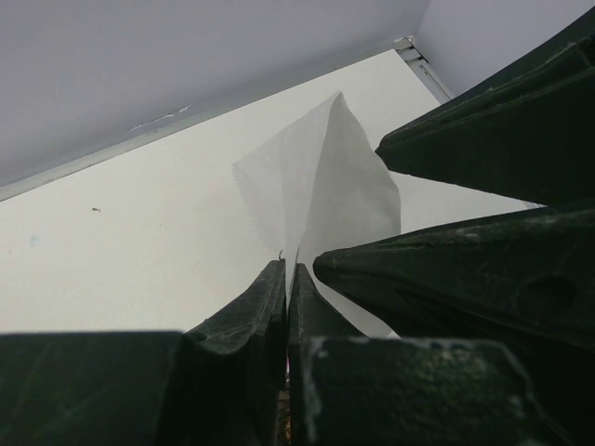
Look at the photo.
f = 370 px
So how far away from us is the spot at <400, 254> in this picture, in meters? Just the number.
0.088

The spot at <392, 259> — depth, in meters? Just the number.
0.090

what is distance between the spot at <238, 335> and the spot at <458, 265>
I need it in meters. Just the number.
0.047

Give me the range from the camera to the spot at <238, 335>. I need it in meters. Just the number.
0.074

